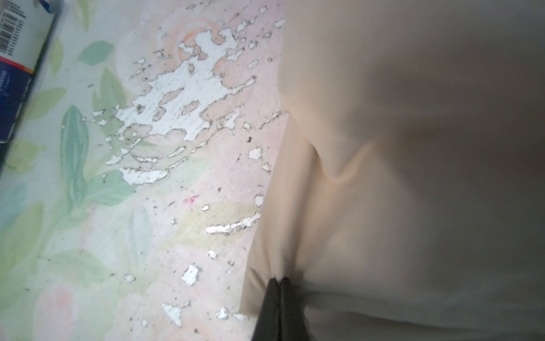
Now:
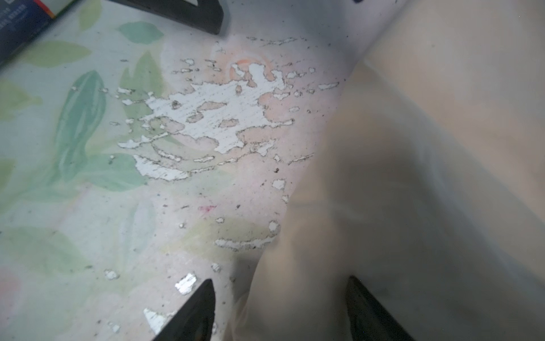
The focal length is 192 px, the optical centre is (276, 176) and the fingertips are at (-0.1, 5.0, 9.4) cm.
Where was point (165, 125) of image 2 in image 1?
[136, 131]
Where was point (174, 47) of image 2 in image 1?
[125, 53]
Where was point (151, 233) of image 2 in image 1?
[150, 235]
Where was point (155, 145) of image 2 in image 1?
[133, 154]
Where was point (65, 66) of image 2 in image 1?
[52, 110]
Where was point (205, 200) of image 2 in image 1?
[187, 192]
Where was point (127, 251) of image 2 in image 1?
[136, 255]
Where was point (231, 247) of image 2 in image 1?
[222, 232]
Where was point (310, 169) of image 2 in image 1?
[287, 125]
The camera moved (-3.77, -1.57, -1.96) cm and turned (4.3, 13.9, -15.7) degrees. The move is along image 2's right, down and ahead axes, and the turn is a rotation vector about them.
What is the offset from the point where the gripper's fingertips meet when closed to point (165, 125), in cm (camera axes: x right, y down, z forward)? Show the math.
Same point in image 1: (136, 131)
Lens distortion: small
Without the rotation = (136, 131) rotated by (-4.3, -13.9, 15.7) degrees = (75, 86)
Disparity in x = 75 − 165 = -90 px
Pixels from centre = 75 − 276 = -201 px
Depth = (focal length × move right − pixels from centre × move ahead) ÷ disparity = (192 × (-3.77) − (-201) × (-1.96)) ÷ (-90) = (-723.84 − 393.96) ÷ (-90) = -1117.8 ÷ (-90) = 12.4 cm
Right of the camera ≈ -7.2 cm
Down from the camera ≈ -3.1 cm
From the fingertips = (right, down, depth) − fingertips = (-7.2, -3.1, 12.4) − (-0.1, 5.0, 9.4) = (-7.1, -8.1, 3.0) cm
Would closing now pinch that exact spot? no
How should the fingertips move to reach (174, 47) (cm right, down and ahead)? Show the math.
Same point in image 1: (125, 53)
Lens distortion: small
Without the rotation = (125, 53) rotated by (-4.3, -13.9, 15.7) degrees = (93, -1)
Disparity in x = 93 − 174 = -81 px
Pixels from centre = 93 − 276 = -183 px
Depth = (focal length × move right − pixels from centre × move ahead) ÷ disparity = (192 × (-3.77) − (-183) × (-1.96)) ÷ (-81) = (-723.84 − 358.68) ÷ (-81) = -1082.52 ÷ (-81) = 13.4 cm
Right of the camera ≈ -7.2 cm
Down from the camera ≈ -8.5 cm
From the fingertips = (right, down, depth) − fingertips = (-7.2, -8.5, 13.4) − (-0.1, 5.0, 9.4) = (-7.1, -13.5, 4.0) cm
Would closing now pinch that exact spot? no
